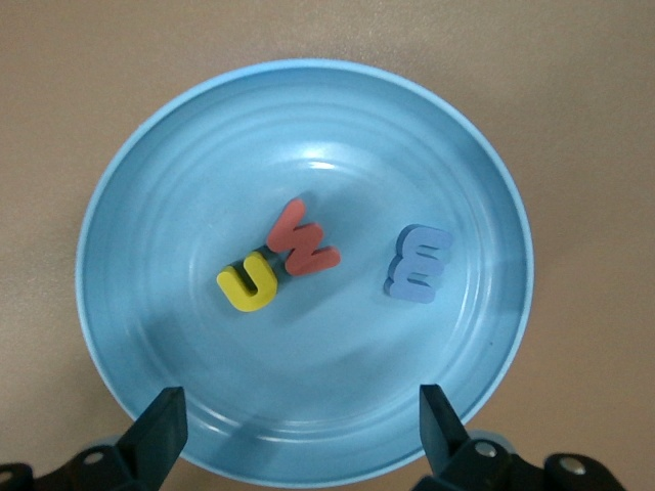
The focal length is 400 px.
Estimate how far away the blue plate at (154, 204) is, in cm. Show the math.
True size ≈ 19.4 cm
Edge pixels: (76, 273), (533, 273)
Apparent size = 533 − 76 = 457 px
Distance = focal length × true size / apparent size = 400 × 19.4 / 457 = 17.0 cm
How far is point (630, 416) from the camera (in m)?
0.23
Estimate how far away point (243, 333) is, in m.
0.19
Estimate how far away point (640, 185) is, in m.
0.20
